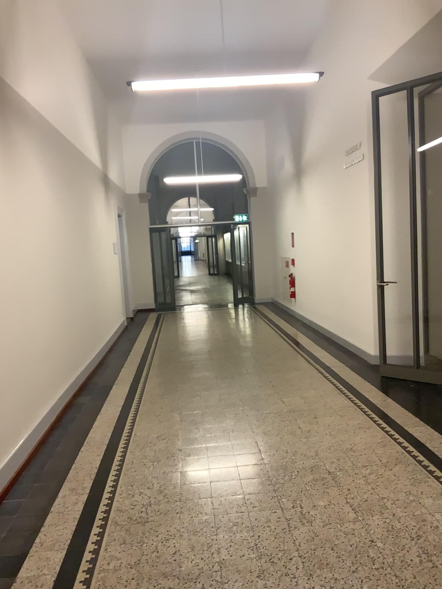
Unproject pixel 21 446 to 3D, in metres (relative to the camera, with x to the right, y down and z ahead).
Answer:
(-1.38, 1.10, 3.41)

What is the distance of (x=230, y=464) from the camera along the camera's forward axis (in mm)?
3484

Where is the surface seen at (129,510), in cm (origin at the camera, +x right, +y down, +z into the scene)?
(-55, 134, 295)

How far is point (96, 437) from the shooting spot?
4.12 m

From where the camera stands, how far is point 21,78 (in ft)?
14.5

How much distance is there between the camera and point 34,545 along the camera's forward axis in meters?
2.65

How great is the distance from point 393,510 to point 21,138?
12.7 feet

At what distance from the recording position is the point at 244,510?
2877mm

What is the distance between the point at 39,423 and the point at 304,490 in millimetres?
2232

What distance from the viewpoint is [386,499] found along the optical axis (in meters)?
2.90

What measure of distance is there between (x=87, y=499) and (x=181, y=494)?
60 cm

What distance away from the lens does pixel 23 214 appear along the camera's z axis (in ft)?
13.4

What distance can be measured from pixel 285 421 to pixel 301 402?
1.62ft

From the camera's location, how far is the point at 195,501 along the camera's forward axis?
301cm

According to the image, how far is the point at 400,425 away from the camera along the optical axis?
3984mm

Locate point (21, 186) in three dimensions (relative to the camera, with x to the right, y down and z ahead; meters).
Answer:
(-1.65, -0.84, 4.07)
